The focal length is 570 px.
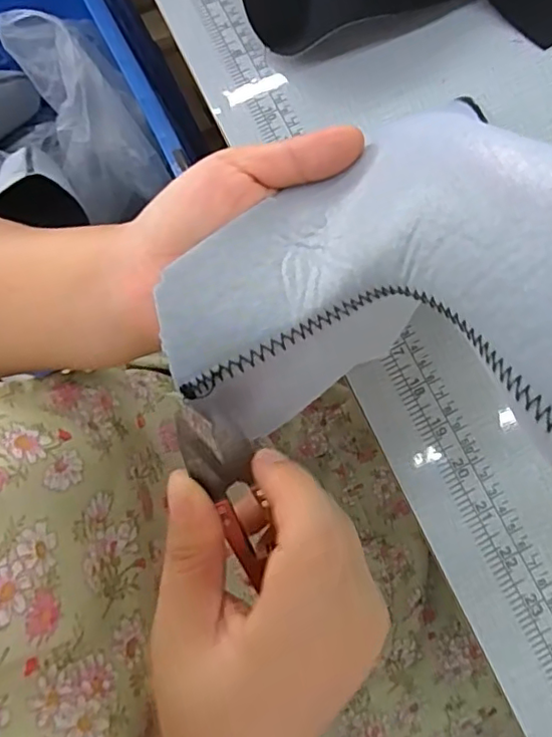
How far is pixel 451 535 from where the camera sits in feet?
1.07

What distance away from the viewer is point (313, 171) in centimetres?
22.5

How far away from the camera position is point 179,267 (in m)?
0.22

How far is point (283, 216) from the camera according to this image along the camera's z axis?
228 millimetres

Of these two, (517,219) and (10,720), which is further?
(10,720)

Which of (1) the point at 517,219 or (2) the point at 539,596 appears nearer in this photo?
(1) the point at 517,219

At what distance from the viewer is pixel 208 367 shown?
0.700 feet

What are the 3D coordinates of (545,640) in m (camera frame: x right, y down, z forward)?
(0.145, 0.135, 0.311)

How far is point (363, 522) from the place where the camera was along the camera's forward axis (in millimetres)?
536

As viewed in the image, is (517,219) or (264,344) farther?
(264,344)

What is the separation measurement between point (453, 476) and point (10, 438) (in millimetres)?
219

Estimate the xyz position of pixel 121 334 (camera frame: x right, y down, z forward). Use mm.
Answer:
(-59, -20, 250)

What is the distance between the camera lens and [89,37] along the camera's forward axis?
1.989 feet

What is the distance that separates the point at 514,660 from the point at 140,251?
0.910 feet

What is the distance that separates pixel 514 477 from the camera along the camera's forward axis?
321mm

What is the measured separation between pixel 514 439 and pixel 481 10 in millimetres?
288

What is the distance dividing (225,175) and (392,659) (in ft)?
1.30

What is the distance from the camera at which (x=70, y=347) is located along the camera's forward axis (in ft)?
0.91

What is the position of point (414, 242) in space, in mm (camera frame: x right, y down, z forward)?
(45, -43, 173)

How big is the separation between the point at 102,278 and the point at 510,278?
0.546 feet

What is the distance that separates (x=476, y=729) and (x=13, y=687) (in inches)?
15.18

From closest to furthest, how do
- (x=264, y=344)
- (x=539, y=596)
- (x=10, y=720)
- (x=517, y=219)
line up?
(x=517, y=219), (x=264, y=344), (x=10, y=720), (x=539, y=596)

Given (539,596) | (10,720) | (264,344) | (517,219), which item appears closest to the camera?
(517,219)
